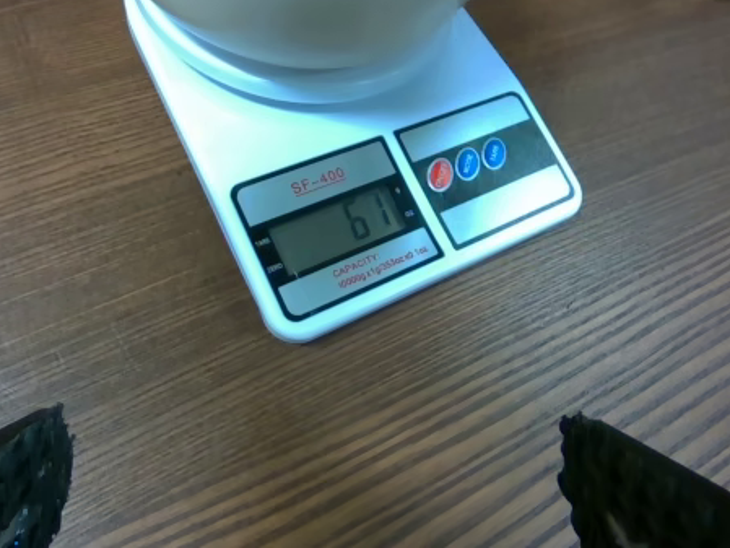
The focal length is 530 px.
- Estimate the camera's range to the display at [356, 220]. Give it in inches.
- around 8.1 inches
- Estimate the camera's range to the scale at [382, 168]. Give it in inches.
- around 8.4 inches
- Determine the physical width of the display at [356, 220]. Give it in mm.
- around 19 millimetres
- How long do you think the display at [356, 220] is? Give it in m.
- around 0.051 metres
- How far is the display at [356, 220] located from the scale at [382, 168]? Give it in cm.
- around 2.6 centimetres
